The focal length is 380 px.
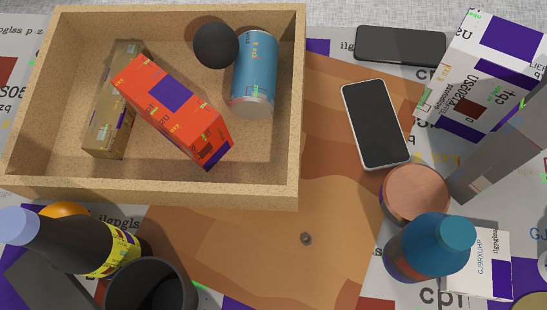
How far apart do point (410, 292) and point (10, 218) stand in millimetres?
436

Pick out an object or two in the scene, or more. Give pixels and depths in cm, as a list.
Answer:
- box (484,268): 45.1 cm
- can (254,76): 53.0 cm
- bottle (72,241): 35.7 cm

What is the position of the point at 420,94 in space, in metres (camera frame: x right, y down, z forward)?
(0.225, -0.092, 0.575)

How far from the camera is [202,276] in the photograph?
1.639 feet

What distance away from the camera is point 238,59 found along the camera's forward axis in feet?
1.81

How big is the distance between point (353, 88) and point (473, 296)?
32.3 centimetres

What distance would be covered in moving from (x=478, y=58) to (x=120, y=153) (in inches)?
19.15

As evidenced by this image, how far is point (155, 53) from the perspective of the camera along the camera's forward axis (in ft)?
2.11

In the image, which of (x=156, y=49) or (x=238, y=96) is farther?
(x=156, y=49)

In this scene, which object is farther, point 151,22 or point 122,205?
point 151,22

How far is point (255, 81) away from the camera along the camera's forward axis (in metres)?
0.53

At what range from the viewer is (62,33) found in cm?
60.2

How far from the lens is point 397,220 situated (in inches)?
19.00

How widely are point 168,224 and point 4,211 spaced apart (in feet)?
0.79

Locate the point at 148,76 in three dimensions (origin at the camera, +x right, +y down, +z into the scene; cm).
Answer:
(-16.9, -10.6, 50.8)

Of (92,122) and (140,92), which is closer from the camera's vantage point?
(140,92)

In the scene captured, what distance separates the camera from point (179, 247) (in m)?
0.52

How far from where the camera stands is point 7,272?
503 mm
